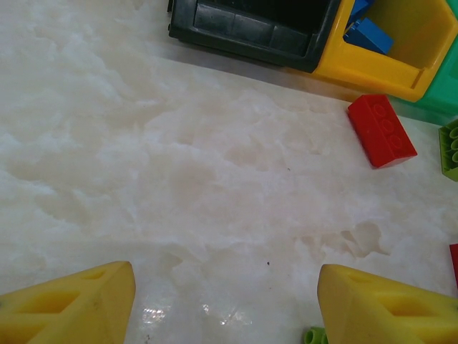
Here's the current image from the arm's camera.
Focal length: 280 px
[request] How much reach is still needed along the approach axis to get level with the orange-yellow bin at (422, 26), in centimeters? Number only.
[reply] 23.4
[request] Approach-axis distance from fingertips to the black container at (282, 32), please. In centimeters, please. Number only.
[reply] 17.1
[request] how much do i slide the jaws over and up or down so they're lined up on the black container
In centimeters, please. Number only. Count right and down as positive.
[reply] [4.2, -7.5]
